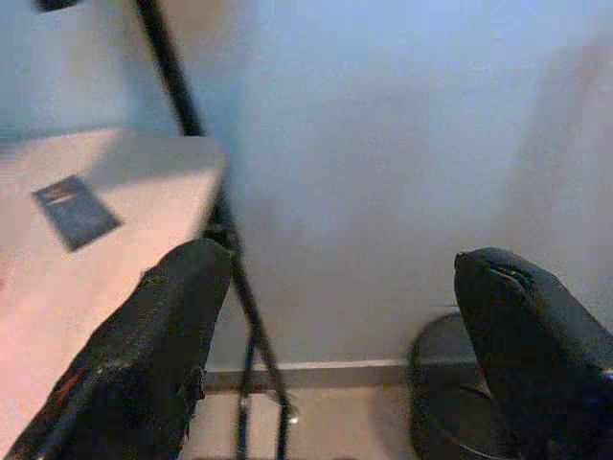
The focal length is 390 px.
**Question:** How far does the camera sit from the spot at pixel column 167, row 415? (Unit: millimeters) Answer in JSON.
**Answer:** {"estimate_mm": 68}

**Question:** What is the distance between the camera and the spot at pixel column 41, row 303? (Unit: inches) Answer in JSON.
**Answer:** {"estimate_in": 10.4}

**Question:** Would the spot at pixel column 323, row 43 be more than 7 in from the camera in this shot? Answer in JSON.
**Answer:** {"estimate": true}

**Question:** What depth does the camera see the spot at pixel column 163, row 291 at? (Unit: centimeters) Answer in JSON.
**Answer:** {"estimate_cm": 7.2}

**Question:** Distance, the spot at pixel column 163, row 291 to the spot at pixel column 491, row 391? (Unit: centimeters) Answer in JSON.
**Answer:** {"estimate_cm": 6.9}

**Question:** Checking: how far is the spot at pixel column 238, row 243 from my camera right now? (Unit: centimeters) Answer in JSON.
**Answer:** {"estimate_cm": 57.2}

